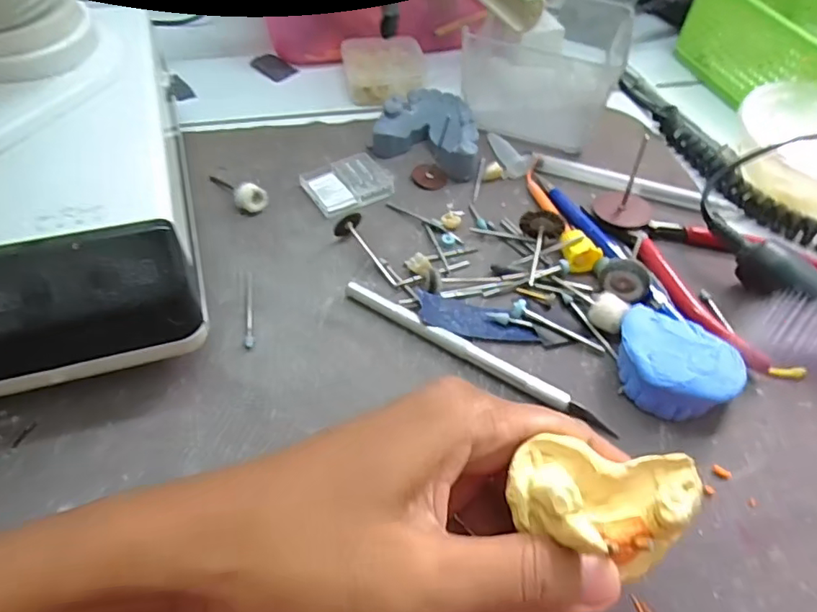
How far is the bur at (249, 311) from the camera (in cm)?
26.7
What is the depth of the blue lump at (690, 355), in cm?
25.2
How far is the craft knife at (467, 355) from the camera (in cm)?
25.8
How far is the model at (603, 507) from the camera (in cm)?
16.3
